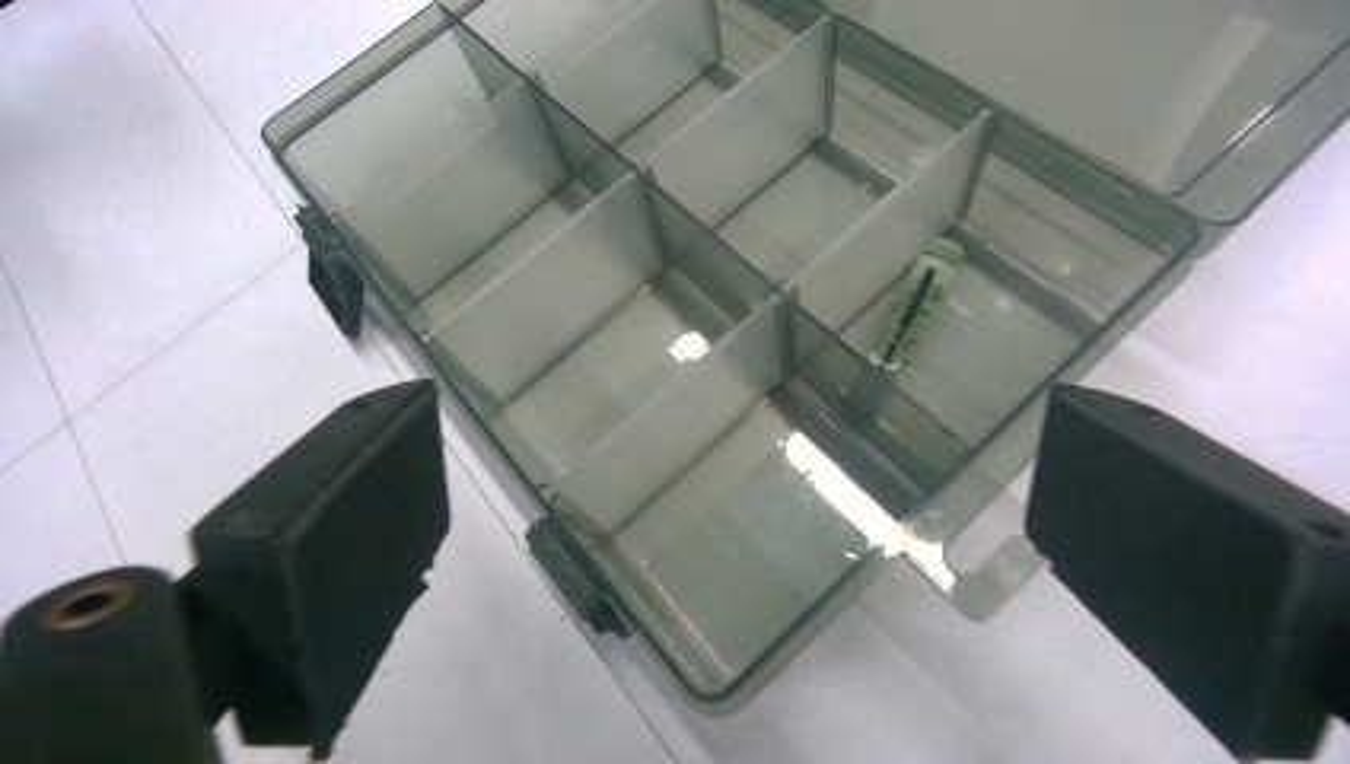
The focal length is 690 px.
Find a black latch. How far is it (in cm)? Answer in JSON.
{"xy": [335, 278], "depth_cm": 18.6}
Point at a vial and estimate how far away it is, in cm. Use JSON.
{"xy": [931, 275], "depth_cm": 17.4}
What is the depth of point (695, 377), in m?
0.141
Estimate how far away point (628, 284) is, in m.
0.190
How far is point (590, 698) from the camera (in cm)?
15.7
